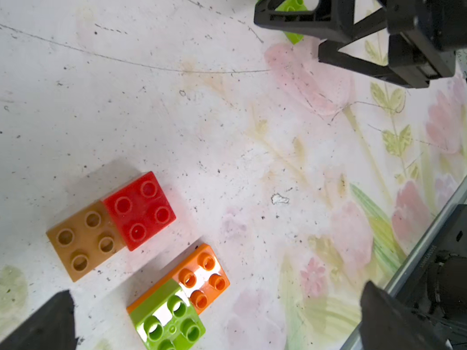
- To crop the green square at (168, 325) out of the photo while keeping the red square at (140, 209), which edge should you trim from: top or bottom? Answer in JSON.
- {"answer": "bottom"}
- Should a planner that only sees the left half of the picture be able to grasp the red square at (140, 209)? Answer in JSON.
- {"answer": "yes"}
